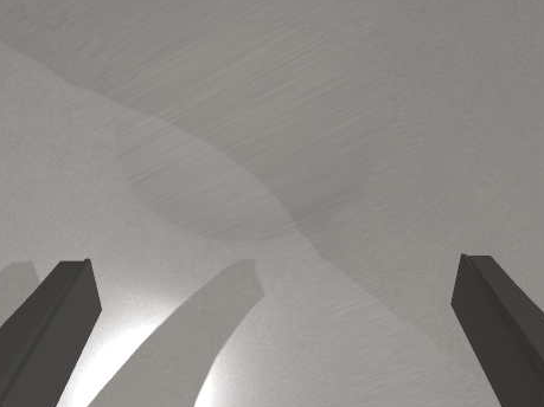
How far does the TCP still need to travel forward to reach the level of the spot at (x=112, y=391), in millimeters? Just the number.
15
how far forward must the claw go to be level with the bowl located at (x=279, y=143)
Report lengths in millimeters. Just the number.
36
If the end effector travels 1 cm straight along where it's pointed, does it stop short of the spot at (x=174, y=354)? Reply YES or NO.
YES
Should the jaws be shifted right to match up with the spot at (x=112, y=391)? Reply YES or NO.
NO
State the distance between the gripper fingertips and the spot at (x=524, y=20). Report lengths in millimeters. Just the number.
69
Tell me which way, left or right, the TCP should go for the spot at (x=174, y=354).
left
